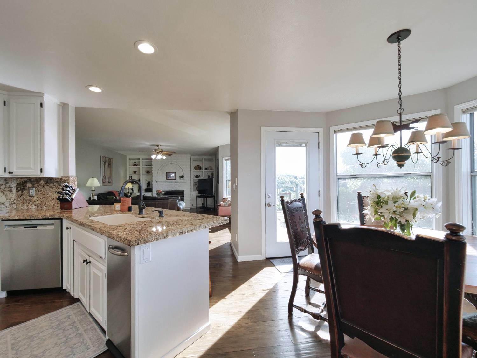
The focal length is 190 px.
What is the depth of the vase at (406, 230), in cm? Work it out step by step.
Endpoints: (408, 221), (409, 236)
Actual size ≈ 13.5 cm
Apparent size = √((409 - 408)² + (236 - 221)²) = 15 px
Distance from the camera = focal length × actual size / apparent size = 190 × 13.5 / 15 = 171.0 cm
